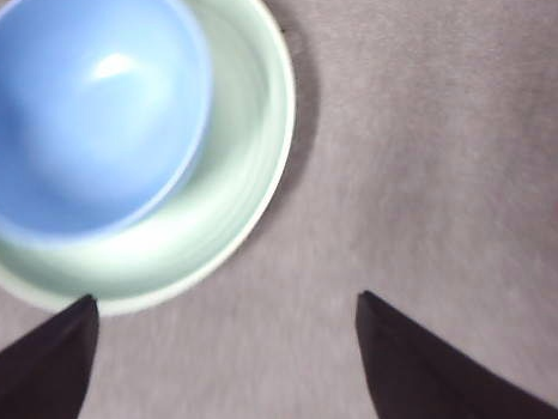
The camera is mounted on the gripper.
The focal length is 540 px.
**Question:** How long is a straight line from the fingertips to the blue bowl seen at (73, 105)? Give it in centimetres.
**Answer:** approximately 23.4 cm

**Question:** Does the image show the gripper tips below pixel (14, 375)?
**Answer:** no

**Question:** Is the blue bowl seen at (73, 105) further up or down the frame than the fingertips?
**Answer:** up

